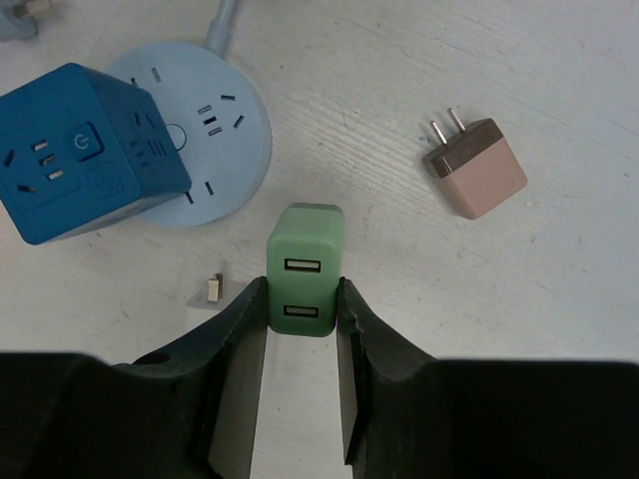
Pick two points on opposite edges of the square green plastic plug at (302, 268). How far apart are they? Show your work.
Physical span ≈ 2.5 cm
Endpoints: (267, 265), (340, 273)
Span in the image = sqrt((340 - 267)^2 + (273 - 265)^2) = 73 px
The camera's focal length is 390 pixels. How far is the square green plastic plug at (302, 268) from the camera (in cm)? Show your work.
Depth = focal length * physical span / span in the image = 390 * 2.5 / 73 = 13.4 cm
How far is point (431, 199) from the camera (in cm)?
24.7
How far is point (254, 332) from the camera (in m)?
0.103
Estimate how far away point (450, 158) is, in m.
0.216
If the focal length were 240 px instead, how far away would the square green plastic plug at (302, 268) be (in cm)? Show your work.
Depth = focal length * physical span / span in the image = 240 * 2.5 / 73 = 8.2 cm
